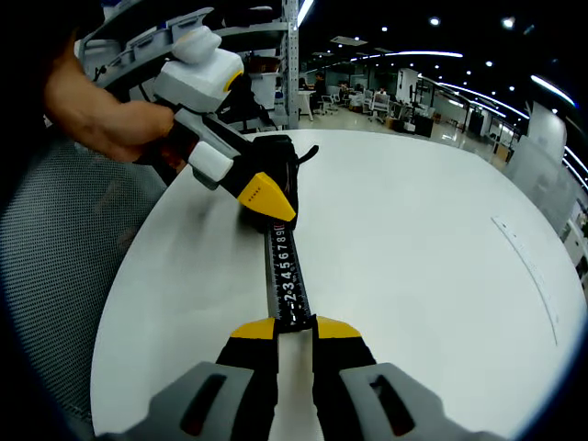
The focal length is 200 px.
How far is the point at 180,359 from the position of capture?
0.101 m

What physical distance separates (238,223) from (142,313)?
144 millimetres

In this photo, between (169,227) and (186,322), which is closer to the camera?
(186,322)

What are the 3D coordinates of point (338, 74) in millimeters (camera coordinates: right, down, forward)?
(1222, -4538, 4377)

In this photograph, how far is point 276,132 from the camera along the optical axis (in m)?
0.524

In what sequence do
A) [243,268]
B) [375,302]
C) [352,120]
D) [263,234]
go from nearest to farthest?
1. [375,302]
2. [243,268]
3. [263,234]
4. [352,120]

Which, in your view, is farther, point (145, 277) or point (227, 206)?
point (227, 206)

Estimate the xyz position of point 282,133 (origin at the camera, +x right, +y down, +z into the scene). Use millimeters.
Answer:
(-42, -264, 503)

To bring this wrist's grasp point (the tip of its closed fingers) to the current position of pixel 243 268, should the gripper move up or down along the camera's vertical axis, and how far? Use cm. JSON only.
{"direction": "up", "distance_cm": 2.5}

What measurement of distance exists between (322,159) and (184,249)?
282mm

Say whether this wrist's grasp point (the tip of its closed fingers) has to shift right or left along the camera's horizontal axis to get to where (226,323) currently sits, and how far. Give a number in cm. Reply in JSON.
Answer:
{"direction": "left", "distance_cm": 5.8}

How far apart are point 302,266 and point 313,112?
16.248ft

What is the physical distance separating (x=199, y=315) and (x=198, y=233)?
10.1 centimetres

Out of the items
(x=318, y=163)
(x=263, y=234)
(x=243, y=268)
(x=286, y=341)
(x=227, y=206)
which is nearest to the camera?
(x=286, y=341)

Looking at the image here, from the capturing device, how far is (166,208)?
24.2 centimetres

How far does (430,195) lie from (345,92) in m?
5.684

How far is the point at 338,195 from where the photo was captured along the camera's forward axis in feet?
0.839

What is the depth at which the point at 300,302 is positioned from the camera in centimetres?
12.5

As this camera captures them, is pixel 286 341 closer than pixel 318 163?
Yes

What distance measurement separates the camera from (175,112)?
4.57 inches

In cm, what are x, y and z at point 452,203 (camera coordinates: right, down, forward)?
(26.5, -4.1, 25.3)

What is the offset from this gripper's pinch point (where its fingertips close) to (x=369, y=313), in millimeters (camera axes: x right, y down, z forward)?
(53, 6, 9)

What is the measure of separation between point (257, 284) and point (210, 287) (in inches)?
1.67

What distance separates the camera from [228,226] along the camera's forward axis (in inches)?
8.31

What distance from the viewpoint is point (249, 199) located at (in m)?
0.157

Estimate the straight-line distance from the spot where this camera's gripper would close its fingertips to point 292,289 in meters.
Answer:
0.021

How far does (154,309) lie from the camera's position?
12.9cm
